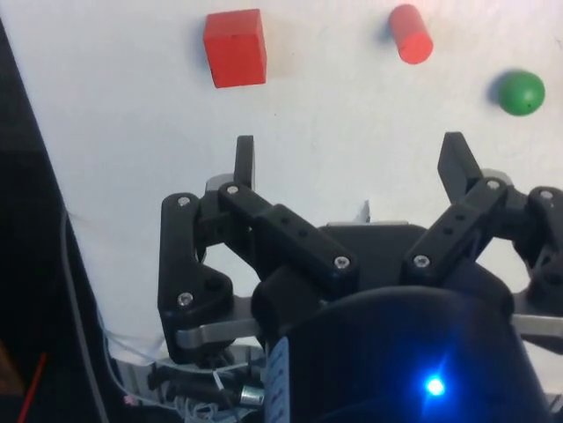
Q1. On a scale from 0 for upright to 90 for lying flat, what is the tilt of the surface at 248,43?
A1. 88 degrees

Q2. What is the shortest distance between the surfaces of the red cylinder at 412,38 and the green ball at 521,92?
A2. 0.109 m

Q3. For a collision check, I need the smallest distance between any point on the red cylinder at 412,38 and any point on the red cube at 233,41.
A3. 0.114 m

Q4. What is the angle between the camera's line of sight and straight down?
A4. 41 degrees

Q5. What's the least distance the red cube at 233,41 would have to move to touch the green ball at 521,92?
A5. 0.233 m

